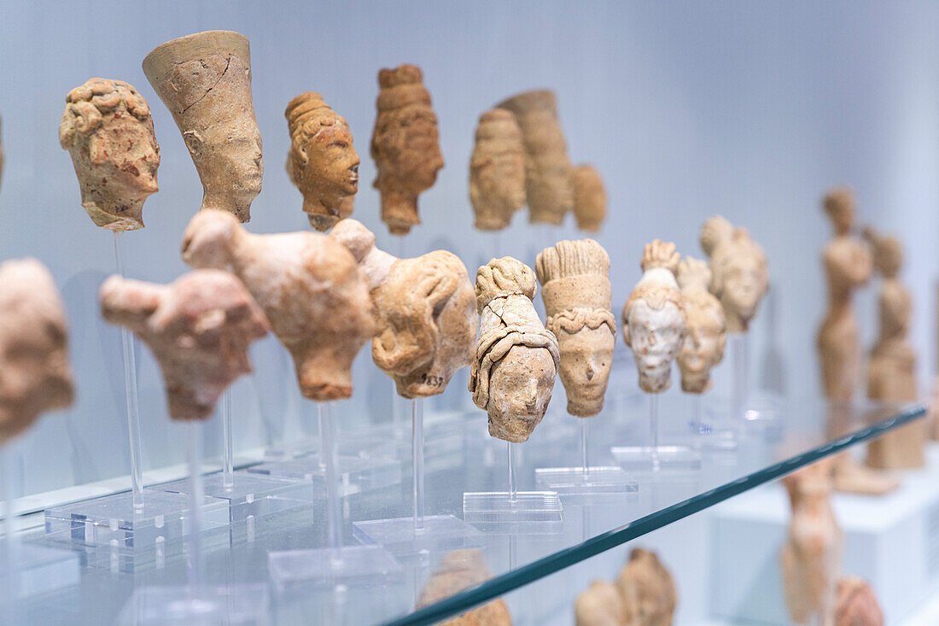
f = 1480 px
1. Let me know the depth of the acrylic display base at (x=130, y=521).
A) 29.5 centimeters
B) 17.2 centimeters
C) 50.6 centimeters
C)
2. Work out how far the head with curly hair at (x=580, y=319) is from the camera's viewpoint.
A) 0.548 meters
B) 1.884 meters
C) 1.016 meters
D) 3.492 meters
A)
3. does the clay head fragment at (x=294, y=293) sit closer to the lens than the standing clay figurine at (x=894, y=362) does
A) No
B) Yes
B)
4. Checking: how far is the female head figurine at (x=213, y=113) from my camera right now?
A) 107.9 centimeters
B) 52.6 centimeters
B)
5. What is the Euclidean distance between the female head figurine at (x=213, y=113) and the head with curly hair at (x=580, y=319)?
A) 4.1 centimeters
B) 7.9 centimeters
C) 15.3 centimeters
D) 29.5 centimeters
C)
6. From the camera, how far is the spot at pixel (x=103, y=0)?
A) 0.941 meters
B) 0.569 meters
B)
